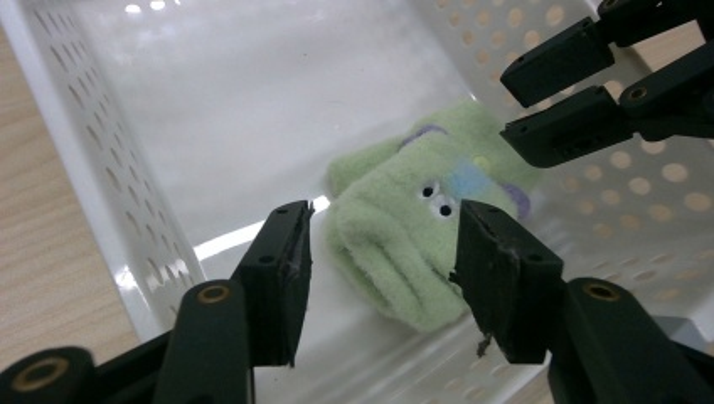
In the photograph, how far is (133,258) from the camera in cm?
9.7

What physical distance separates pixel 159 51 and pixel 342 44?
0.341 ft

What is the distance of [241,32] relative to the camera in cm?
21.2

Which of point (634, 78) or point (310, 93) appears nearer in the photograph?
point (634, 78)

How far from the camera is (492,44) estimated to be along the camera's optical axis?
0.696 ft

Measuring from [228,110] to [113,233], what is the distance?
117 millimetres

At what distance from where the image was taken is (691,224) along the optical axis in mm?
163

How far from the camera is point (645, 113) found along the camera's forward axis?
0.12 metres

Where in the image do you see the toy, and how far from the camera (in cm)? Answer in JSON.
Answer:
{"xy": [421, 228], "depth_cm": 15.0}

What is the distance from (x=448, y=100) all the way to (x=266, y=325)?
19.7cm

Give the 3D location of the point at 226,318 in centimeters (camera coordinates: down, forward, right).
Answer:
(2.0, 6.1, -2.2)

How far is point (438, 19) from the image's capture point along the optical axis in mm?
239

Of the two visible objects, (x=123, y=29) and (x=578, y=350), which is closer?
(x=578, y=350)

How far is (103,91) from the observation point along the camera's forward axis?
163 mm

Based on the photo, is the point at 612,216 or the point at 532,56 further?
the point at 612,216

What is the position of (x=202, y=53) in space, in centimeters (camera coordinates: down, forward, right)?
(-8.3, 20.3, -8.6)

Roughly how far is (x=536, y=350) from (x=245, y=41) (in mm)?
210

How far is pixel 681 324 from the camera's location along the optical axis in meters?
0.11
